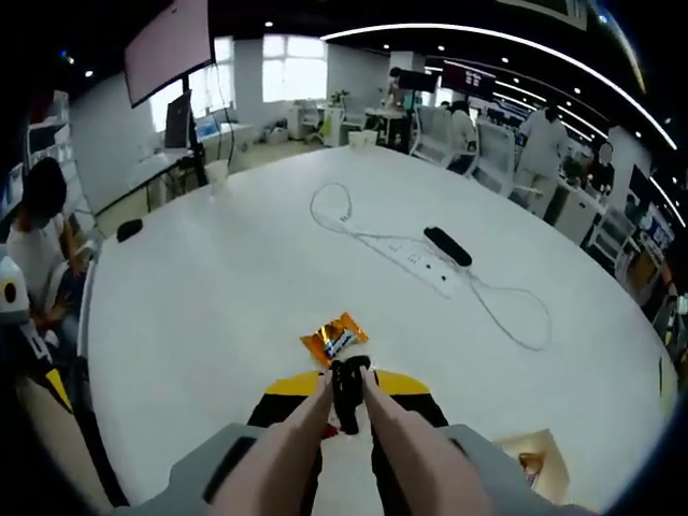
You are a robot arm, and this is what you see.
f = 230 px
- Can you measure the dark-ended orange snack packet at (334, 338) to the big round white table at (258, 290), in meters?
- 0.214 meters
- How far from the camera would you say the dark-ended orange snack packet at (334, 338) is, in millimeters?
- 142 millimeters
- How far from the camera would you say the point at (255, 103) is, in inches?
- 134.7 inches
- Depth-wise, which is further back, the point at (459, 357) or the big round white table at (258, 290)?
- the big round white table at (258, 290)
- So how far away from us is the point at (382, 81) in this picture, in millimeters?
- 4420 millimeters
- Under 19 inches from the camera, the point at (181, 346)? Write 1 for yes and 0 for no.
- 1
